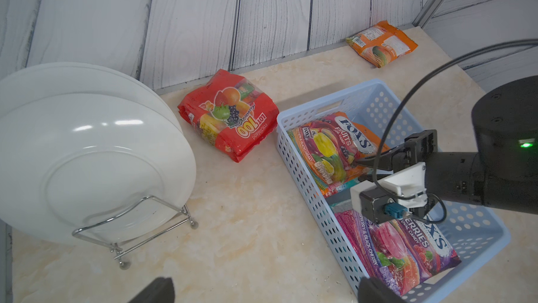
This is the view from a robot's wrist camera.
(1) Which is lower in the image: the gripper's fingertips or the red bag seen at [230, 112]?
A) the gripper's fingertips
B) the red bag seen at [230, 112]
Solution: A)
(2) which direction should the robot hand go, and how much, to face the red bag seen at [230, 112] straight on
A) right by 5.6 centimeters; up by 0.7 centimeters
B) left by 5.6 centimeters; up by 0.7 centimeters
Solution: B)
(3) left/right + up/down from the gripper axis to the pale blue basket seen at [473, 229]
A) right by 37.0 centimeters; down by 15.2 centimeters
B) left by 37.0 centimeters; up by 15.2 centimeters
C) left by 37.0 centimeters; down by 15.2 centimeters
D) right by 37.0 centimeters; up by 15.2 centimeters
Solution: A)
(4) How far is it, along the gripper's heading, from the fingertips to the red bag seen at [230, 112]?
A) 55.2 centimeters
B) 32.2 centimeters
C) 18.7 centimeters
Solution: B)
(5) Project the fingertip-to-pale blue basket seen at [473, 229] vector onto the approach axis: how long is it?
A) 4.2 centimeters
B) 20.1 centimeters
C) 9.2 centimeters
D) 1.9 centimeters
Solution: B)
